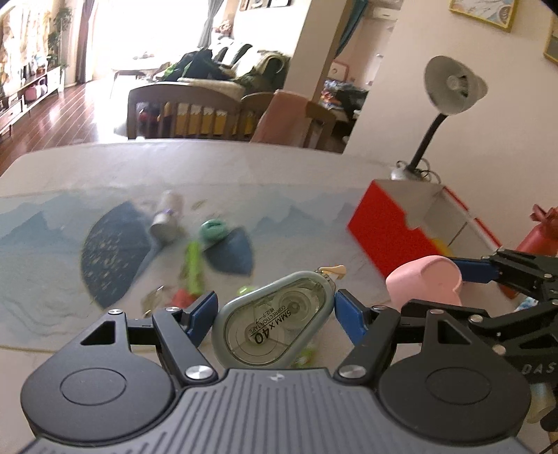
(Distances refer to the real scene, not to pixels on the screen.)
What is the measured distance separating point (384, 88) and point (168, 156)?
1.008 meters

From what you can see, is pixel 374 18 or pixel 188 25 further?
pixel 374 18

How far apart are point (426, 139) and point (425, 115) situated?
0.303m

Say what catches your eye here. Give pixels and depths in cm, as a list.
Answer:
- silver can (167,218): 31.5 cm
- green marker (194,265): 30.2 cm
- table (280,179): 52.4 cm

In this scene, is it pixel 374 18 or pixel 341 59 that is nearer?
pixel 374 18

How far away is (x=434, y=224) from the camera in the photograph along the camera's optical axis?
1.811 ft

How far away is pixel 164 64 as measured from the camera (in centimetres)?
261.1

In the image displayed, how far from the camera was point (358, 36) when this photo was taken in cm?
378.8

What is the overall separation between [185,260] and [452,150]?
92.1 cm

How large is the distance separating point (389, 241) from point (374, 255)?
41 mm

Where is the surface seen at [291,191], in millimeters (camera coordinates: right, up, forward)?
(28, 80, 502)

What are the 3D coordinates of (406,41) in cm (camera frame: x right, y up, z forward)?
(57.1, 84.3, 80.8)

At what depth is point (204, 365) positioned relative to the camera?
0.208ft

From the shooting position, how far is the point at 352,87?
10.396 ft

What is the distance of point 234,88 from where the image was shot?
1624 mm

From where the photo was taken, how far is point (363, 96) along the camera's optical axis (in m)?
3.111

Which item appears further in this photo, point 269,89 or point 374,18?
point 374,18

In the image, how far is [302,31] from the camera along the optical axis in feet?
5.096
